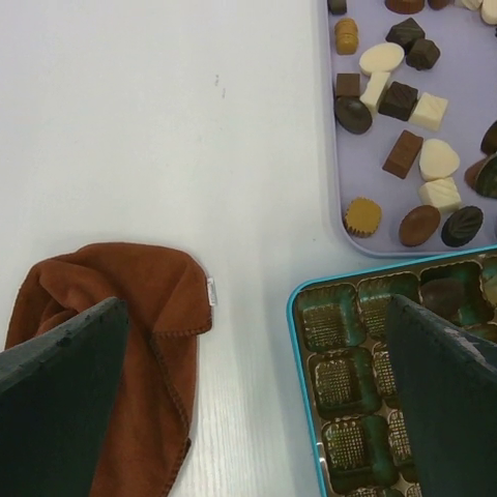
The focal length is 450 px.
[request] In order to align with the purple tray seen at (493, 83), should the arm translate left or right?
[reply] right
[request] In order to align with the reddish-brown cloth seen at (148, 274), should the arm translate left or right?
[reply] left
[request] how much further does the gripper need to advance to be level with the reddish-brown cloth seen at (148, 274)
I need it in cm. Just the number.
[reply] 13.4
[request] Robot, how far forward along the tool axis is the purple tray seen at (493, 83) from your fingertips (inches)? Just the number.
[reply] 11.0
